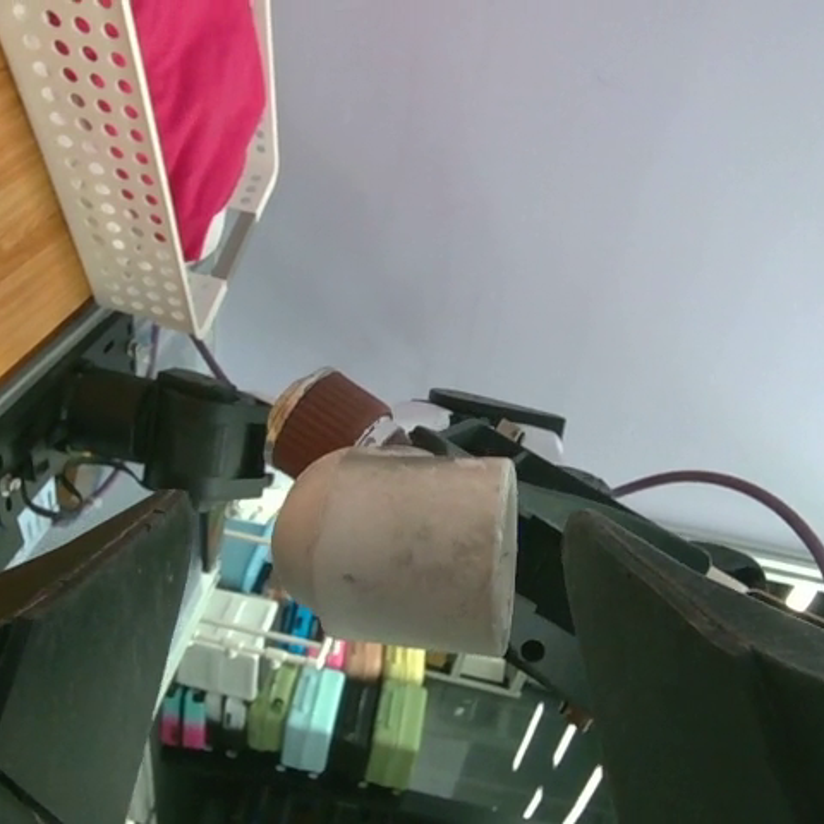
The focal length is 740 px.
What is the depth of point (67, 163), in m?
0.438
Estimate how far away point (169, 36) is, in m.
0.440
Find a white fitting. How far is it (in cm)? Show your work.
Position in the image: (397, 515)
Edge pixels: (385, 642), (406, 448)
Size in the image = √((406 - 385)² + (642 - 448)²) = 195 px
Real size ≈ 3.2 cm
Depth = focal length × real size / size in the image = 740 × 3.2 / 195 = 12.1 cm
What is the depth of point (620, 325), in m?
0.753
